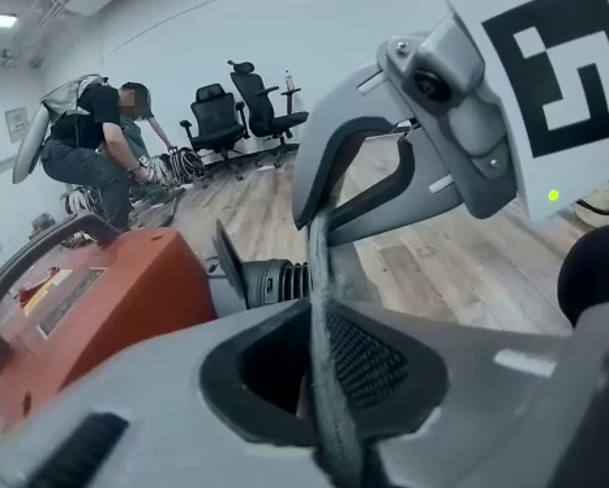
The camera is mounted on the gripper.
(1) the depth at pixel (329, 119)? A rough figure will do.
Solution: About 4 in.
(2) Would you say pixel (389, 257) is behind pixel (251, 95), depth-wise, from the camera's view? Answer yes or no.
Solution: No.
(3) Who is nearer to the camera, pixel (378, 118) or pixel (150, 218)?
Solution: Pixel (378, 118).
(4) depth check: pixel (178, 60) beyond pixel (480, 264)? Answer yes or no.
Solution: Yes.
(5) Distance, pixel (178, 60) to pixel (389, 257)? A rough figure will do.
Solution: About 122 in.
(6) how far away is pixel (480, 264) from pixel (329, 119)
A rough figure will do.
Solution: About 28 in.
